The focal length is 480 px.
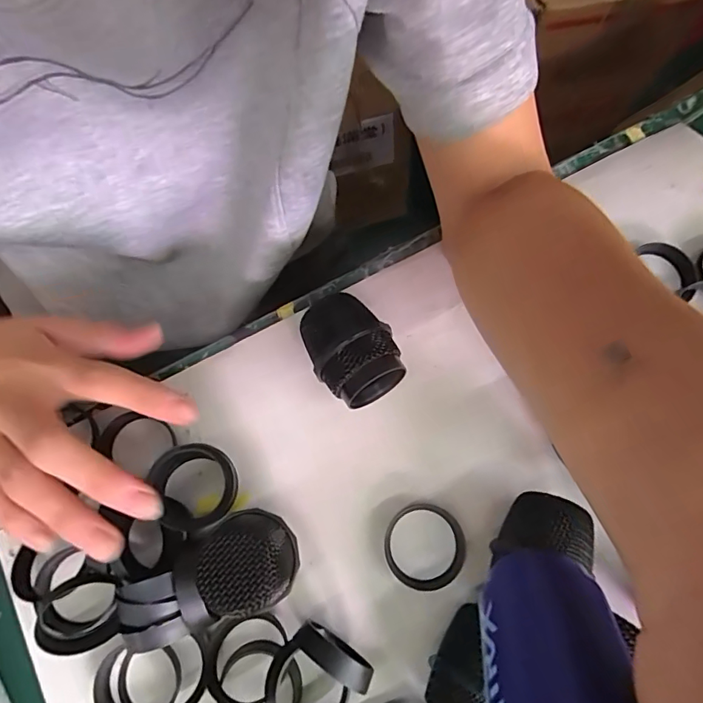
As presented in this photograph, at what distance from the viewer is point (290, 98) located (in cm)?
25.1

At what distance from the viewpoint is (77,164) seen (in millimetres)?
301

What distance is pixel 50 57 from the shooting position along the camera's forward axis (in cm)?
24.6

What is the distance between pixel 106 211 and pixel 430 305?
0.224m

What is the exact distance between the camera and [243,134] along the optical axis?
0.307m

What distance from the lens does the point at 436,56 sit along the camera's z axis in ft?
0.660

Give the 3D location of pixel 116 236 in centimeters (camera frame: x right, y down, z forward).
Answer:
(-16.2, -7.9, 33.3)

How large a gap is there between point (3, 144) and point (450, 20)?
0.832 ft

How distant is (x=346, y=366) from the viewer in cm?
25.5

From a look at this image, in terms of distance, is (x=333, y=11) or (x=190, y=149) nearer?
(x=333, y=11)

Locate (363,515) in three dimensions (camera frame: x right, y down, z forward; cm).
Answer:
(0.7, 9.5, 28.0)

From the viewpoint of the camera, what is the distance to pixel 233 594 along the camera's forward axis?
0.719ft

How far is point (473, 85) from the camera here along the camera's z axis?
0.682ft

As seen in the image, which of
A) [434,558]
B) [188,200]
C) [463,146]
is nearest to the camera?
[463,146]

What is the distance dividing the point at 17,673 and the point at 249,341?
22.0 cm

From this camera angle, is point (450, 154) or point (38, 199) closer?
point (450, 154)

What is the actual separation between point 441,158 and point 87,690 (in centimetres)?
33.7

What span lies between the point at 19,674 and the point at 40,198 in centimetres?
27.4

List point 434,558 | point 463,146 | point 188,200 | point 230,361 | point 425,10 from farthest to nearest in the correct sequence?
point 188,200 > point 230,361 > point 434,558 > point 463,146 > point 425,10

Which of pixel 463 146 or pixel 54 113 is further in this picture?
pixel 54 113

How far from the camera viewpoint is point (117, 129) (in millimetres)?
297

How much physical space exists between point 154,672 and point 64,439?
0.488ft

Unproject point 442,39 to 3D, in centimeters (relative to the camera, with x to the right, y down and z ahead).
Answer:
(3.7, -12.7, 19.7)
